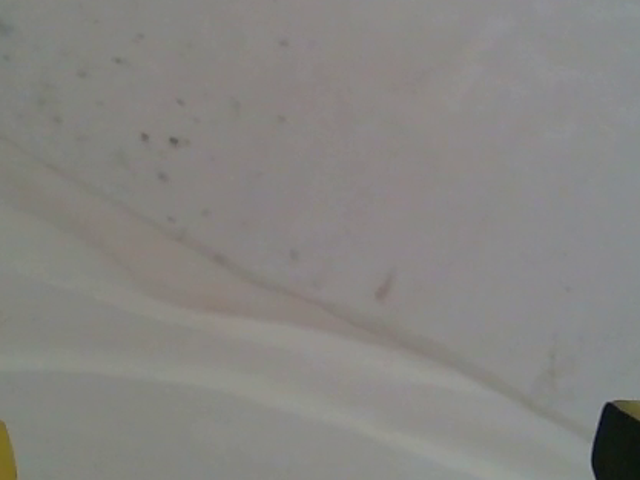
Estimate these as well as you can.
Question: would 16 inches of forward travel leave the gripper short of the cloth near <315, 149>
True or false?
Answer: False.

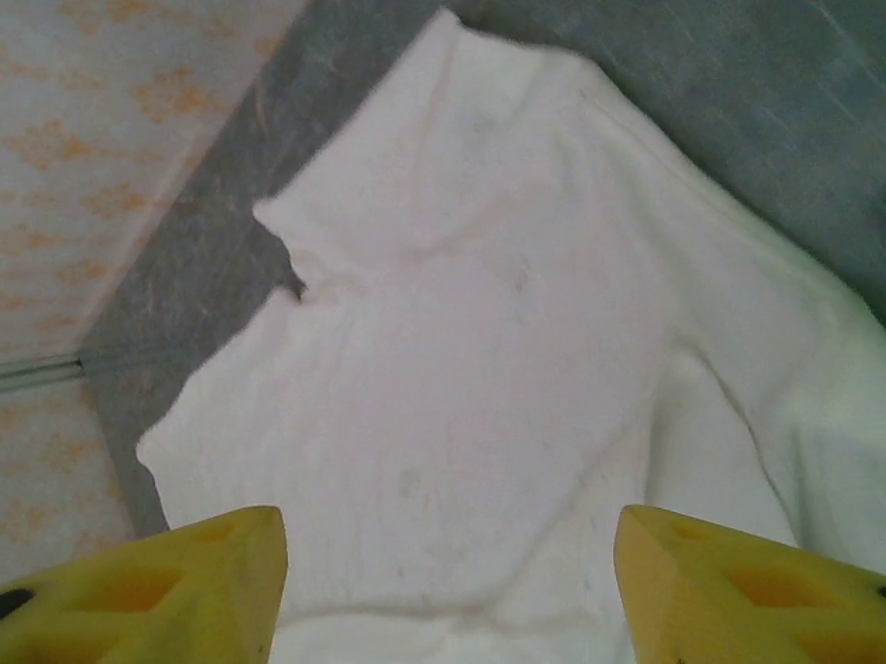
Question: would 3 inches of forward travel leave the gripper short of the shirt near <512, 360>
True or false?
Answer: True.

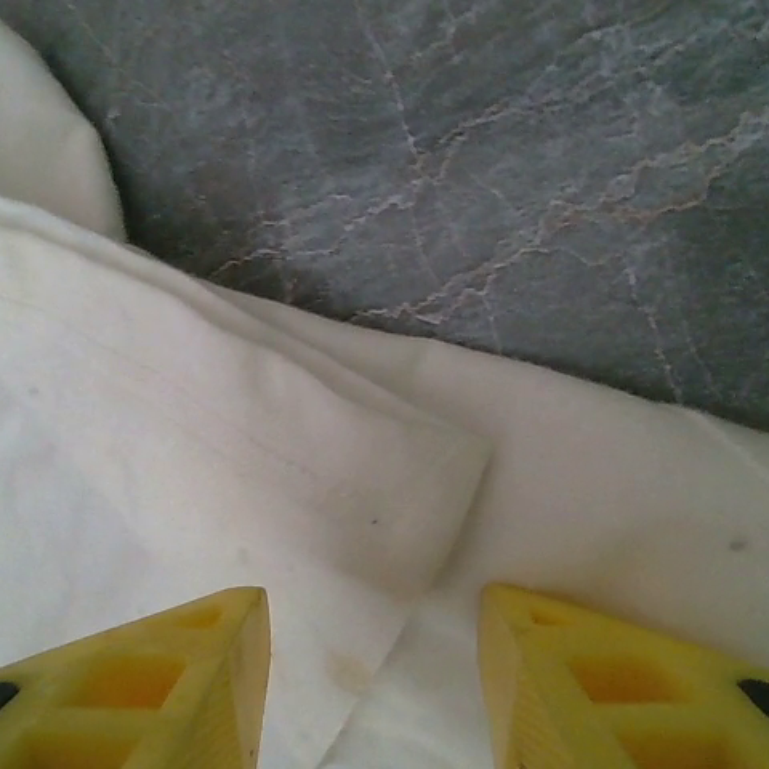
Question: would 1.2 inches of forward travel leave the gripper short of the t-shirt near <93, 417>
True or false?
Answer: True.

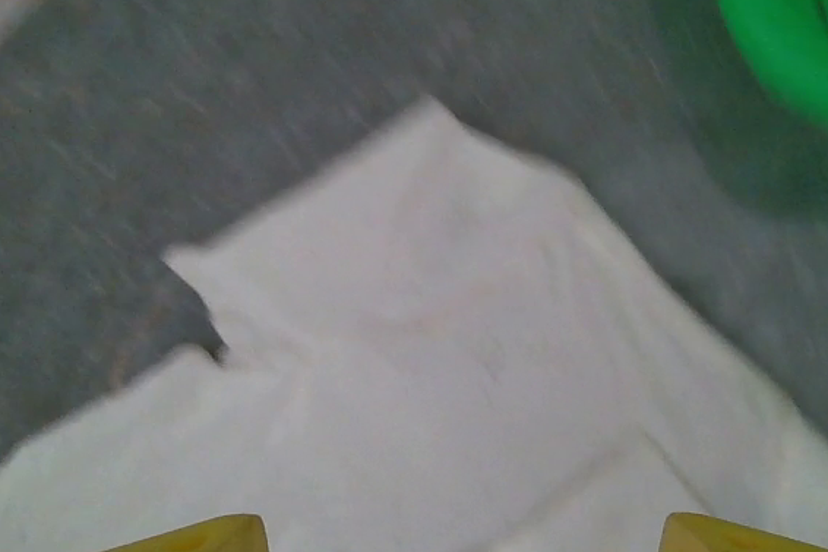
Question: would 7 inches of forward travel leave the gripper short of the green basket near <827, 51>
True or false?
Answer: False.

